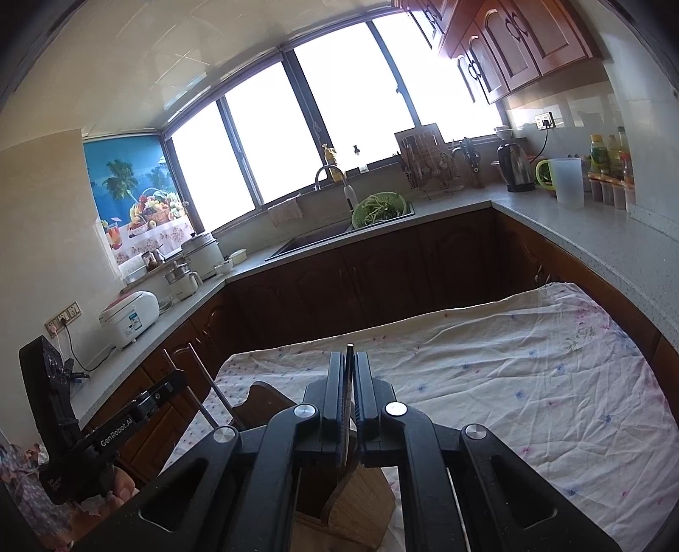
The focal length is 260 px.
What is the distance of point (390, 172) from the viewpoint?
4.863 ft

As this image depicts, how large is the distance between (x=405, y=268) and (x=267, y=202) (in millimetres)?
1297

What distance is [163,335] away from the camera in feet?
3.065

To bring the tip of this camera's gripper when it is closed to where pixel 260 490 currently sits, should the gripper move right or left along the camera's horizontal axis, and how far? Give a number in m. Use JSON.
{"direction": "left", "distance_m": 0.021}

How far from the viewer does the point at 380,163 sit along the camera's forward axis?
1.532 m

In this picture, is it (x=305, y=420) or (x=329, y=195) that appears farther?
(x=329, y=195)

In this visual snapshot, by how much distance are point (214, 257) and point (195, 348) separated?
76.4cm

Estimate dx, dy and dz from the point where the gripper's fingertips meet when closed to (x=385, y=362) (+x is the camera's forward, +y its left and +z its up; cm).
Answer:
(29.0, -6.7, -8.2)

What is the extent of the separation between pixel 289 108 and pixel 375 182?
0.909m

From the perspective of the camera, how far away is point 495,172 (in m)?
1.215

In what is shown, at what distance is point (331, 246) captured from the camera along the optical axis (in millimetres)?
1189

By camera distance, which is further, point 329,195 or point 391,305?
point 329,195

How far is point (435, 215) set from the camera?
3.405 feet

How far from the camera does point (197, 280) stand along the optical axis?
56.01 inches

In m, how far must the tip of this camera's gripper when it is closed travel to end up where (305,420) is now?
0.057

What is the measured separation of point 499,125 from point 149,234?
265.0 centimetres

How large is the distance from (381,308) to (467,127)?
1357 mm

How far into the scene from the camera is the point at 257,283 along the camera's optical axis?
136.0 centimetres

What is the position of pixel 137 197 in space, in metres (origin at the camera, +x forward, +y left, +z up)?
(1.444, 1.598, 0.725)

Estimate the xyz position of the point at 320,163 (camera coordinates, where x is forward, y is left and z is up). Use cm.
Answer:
(172.4, 18.0, 92.0)

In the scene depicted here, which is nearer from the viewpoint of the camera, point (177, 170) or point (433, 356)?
point (433, 356)

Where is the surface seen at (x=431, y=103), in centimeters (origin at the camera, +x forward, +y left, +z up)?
(136.6, -58.7, 127.0)

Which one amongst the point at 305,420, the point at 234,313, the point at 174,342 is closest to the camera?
the point at 305,420

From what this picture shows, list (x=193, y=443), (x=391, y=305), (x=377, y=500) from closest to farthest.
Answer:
(x=377, y=500) < (x=193, y=443) < (x=391, y=305)

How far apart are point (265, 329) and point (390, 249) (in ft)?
2.858

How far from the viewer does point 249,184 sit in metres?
1.869

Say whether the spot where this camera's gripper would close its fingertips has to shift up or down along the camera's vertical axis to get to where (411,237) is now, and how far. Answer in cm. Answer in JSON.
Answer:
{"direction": "up", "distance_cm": 27.0}
